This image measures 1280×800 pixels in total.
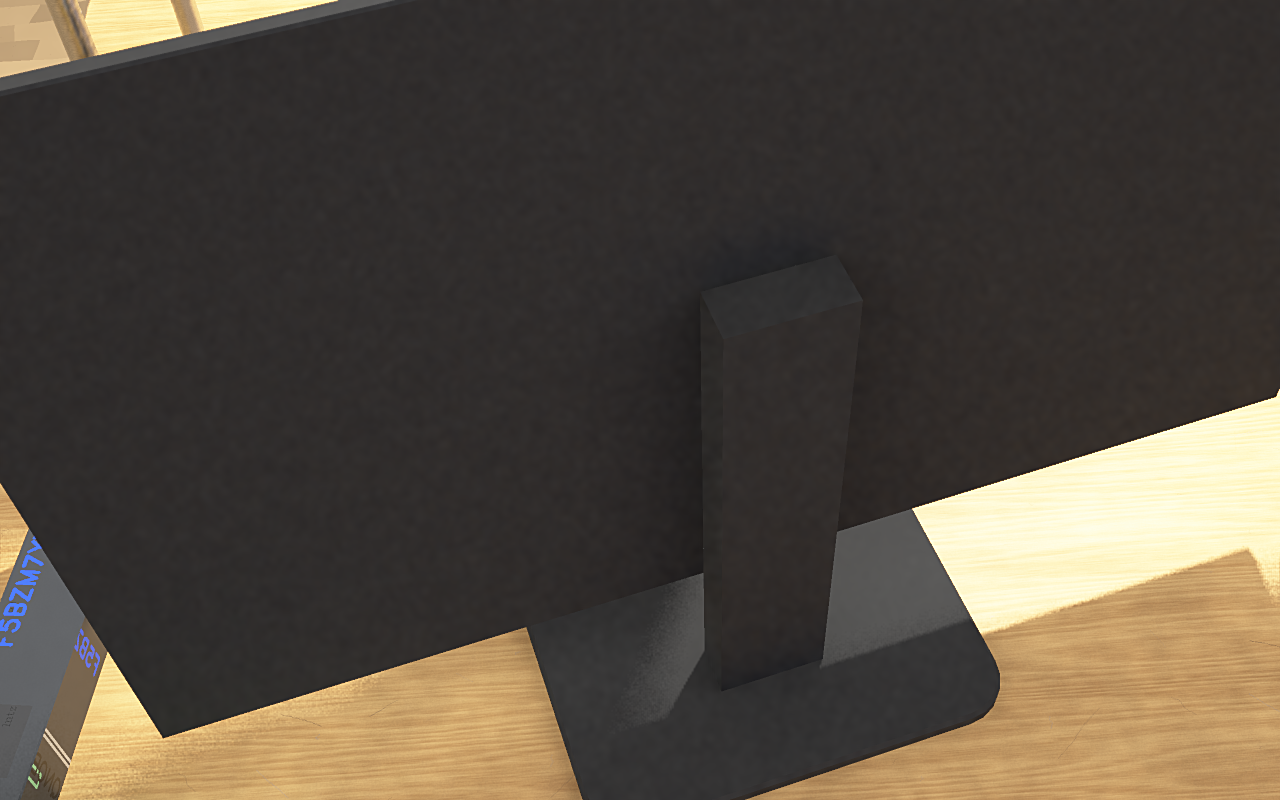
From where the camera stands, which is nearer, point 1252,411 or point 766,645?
point 766,645

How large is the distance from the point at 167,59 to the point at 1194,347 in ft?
1.616

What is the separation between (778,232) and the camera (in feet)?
1.813

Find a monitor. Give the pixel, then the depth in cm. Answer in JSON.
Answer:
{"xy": [614, 341], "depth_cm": 56.9}

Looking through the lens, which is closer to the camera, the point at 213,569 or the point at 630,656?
the point at 213,569

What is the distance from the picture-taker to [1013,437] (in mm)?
715

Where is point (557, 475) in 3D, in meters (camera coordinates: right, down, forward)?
(-0.034, 0.031, 0.621)

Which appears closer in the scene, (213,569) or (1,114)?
(1,114)

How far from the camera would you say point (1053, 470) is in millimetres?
845

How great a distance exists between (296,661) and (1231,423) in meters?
0.539

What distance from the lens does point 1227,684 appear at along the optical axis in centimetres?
75.9

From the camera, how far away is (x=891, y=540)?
31.84 inches

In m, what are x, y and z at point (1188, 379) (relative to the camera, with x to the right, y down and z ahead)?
(0.266, -0.010, 0.727)

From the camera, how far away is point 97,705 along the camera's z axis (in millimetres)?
777

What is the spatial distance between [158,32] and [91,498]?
68.6cm

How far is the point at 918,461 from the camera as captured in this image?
0.704 m

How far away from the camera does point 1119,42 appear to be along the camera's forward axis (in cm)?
53.5
